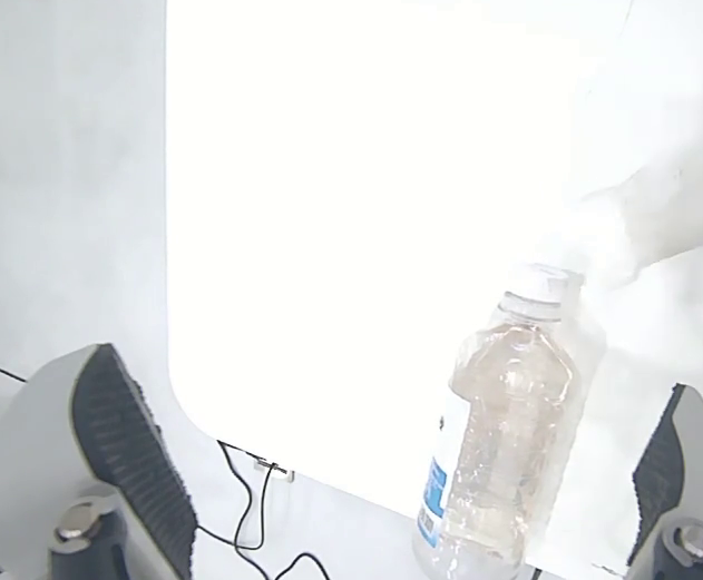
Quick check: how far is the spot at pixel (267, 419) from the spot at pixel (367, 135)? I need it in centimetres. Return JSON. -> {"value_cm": 21.1}
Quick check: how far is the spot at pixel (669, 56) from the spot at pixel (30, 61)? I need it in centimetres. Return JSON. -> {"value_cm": 147.7}
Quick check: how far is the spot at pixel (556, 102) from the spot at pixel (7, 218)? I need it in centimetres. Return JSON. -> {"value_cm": 157.4}
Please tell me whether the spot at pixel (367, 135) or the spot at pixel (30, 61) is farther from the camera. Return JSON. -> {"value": "spot at pixel (30, 61)"}
